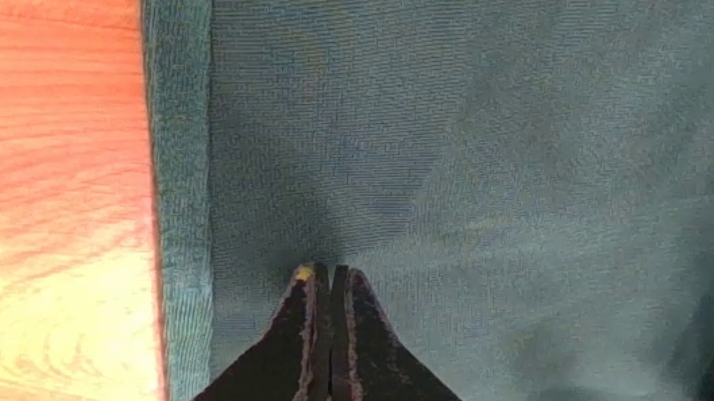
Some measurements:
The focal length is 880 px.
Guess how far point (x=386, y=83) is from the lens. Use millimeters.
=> It's about 139 mm away.
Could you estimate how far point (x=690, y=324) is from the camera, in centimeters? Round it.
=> I'd say 22 cm.
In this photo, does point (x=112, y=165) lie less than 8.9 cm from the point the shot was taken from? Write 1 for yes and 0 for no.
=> 0
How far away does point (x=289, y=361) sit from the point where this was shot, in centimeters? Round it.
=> I'd say 10 cm.
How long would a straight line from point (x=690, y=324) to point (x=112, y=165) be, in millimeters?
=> About 152 mm, straight-line.
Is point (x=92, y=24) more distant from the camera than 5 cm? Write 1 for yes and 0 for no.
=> 1
